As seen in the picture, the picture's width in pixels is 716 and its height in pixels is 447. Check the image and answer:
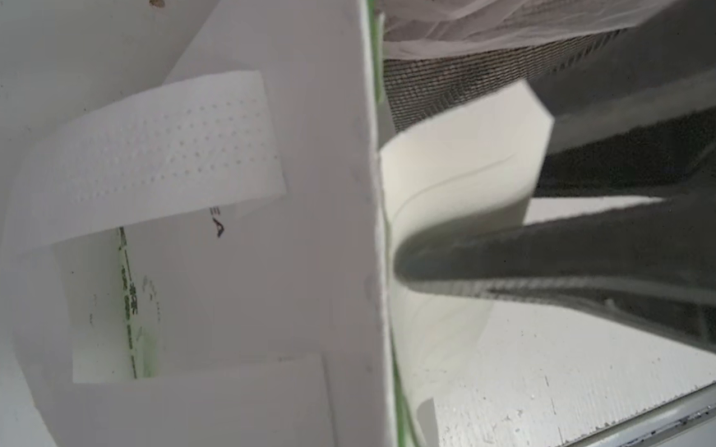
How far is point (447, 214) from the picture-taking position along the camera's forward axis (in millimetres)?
95

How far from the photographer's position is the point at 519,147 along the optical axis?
0.285ft

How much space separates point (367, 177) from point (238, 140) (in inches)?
1.32

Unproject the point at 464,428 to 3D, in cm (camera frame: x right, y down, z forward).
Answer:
(7.2, 12.7, 37.2)

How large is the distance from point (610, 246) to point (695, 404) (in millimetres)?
426

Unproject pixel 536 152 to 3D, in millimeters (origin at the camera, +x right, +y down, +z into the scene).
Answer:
(29, -11, 86)

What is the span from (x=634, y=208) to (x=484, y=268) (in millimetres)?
24

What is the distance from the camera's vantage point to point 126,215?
0.12 meters

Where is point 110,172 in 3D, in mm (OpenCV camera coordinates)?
(-51, -10, 115)

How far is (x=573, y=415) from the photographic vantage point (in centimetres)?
39.2

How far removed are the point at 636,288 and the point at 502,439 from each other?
329 millimetres

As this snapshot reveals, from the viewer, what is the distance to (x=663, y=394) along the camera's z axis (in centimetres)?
41.5

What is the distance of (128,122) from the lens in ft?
0.37

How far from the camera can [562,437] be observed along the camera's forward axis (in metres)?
0.39

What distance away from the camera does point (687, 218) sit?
0.239 ft

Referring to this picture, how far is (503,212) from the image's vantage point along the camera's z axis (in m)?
0.10
